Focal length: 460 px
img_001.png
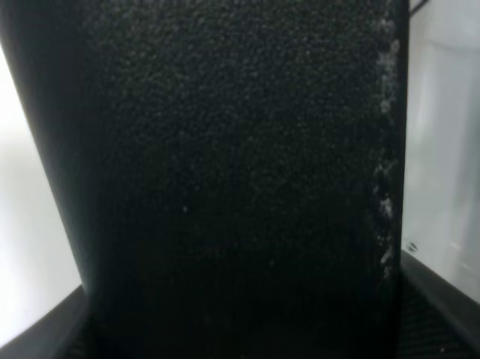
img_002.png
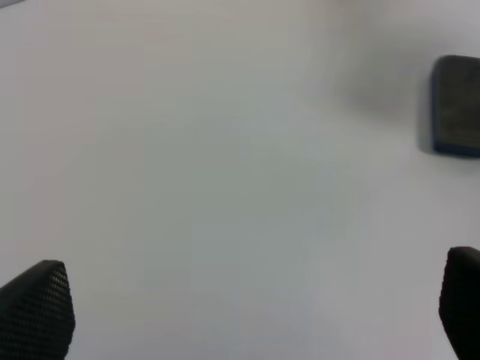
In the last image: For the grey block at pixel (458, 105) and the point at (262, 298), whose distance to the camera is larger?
The grey block at pixel (458, 105), by depth.
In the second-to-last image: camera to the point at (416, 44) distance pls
The point at (416, 44) sits about 28.6 cm away.
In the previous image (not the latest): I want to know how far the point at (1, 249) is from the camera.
I'd say 26.6 cm.
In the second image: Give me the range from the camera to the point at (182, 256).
It's about 38.6 cm away.
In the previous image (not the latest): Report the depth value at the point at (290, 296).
The camera is 9.6 cm from the point at (290, 296).
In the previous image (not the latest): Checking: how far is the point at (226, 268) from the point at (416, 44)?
I'd say 24.6 cm.
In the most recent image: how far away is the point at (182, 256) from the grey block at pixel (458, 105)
About 29.3 cm apart.
